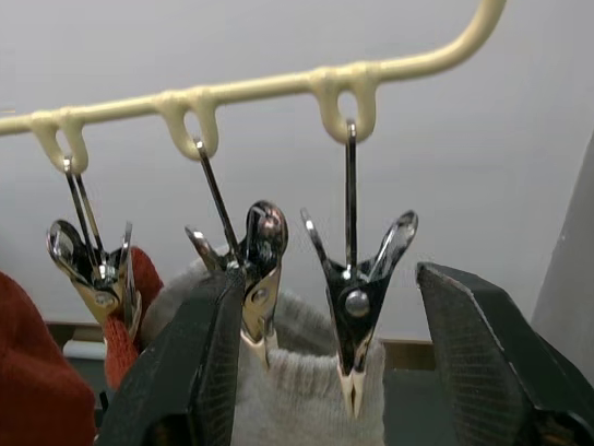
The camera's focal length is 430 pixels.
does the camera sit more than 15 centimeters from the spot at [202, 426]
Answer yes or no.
No
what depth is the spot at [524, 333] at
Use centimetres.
Approximately 7.2 centimeters
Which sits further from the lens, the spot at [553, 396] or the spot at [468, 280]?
The spot at [468, 280]
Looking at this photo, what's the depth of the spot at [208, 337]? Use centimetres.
Approximately 7.2 centimeters
